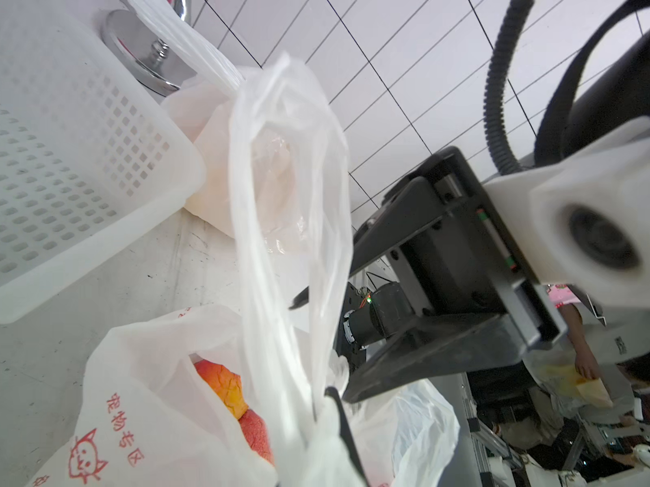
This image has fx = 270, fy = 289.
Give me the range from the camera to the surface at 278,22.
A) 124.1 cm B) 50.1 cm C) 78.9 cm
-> B
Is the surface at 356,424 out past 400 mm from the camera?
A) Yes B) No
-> B
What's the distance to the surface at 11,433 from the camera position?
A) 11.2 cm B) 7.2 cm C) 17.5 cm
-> C
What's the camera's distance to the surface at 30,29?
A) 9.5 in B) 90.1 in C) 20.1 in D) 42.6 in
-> A
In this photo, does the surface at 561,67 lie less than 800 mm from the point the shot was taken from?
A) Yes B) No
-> A
